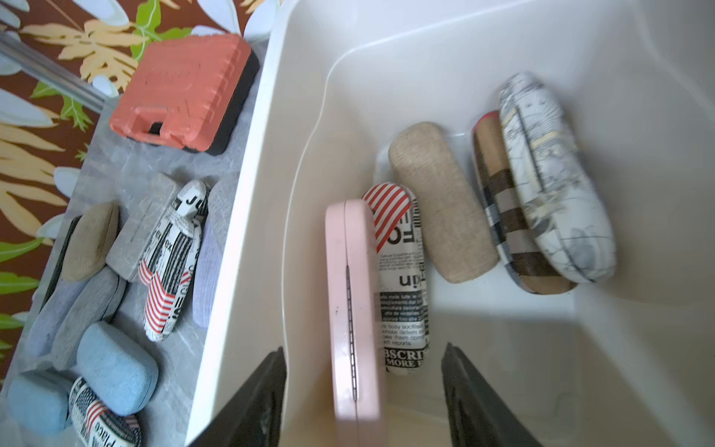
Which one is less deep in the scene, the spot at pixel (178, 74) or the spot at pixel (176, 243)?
spot at pixel (176, 243)
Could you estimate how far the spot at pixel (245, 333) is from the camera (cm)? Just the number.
12.4
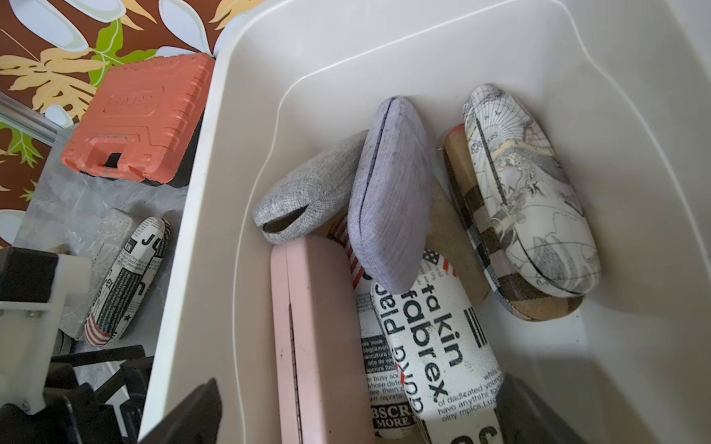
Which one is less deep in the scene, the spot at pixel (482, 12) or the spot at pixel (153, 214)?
spot at pixel (482, 12)
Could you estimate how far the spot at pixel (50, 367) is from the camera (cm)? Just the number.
22.1
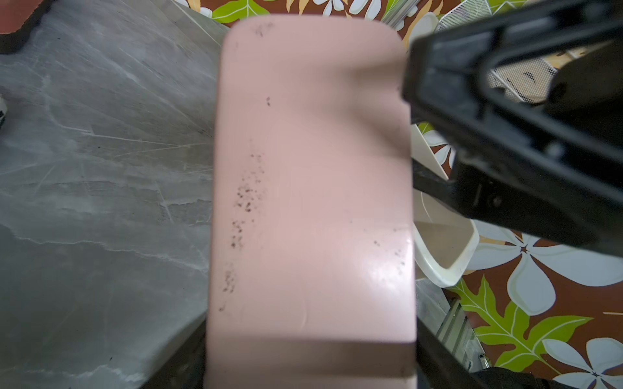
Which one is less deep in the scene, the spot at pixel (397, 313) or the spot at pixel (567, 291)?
spot at pixel (397, 313)
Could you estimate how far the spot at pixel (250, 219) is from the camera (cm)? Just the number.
6.8
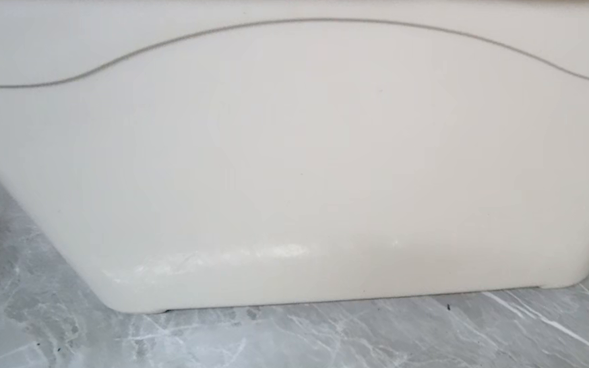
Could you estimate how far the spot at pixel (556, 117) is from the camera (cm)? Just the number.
14.6
